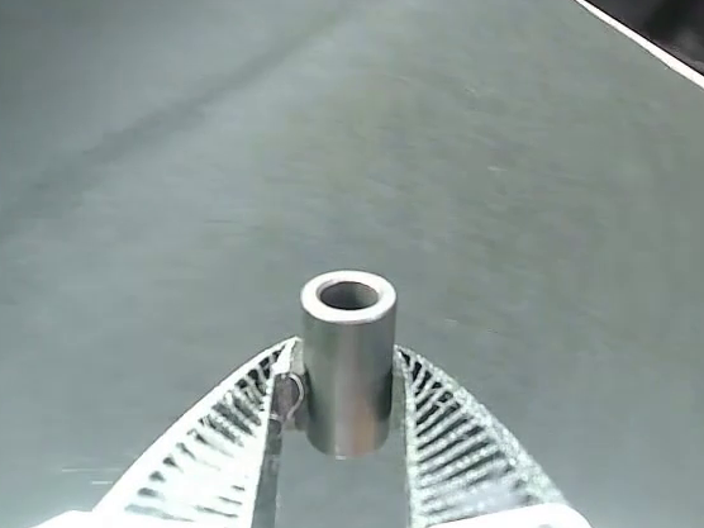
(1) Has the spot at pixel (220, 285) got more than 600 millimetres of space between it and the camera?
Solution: no
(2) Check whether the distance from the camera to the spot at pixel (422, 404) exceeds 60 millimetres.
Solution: yes
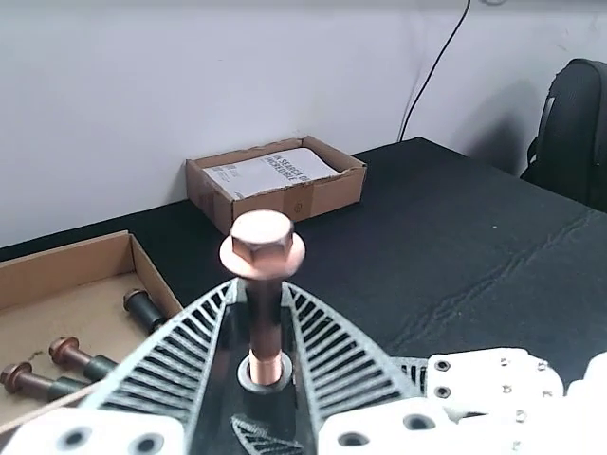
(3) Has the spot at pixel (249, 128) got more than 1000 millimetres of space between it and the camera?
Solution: no
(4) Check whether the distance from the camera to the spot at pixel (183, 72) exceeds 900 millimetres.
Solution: no
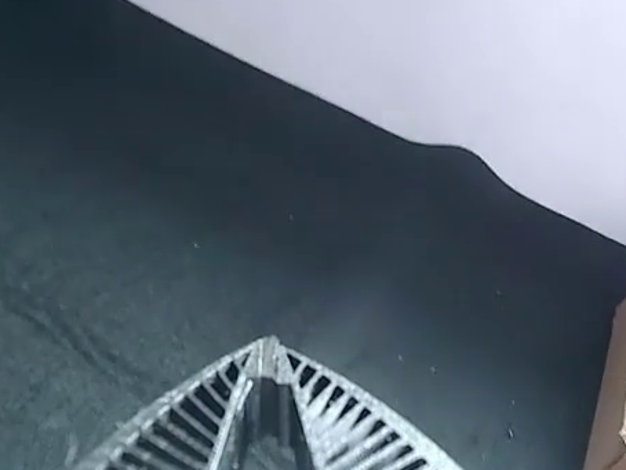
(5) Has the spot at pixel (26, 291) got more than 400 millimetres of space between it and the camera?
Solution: no
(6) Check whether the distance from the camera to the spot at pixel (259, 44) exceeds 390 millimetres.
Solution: yes
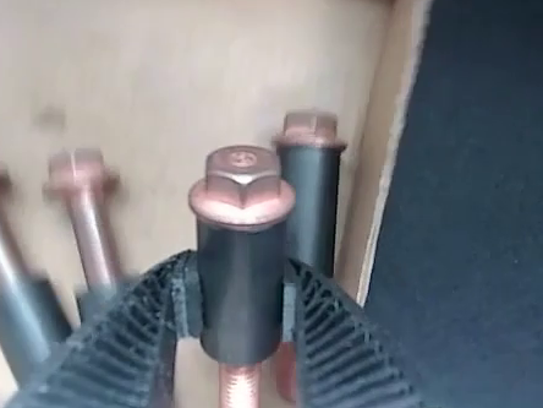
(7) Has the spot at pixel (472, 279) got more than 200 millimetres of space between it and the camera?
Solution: no
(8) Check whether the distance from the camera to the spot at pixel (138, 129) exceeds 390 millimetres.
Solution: no
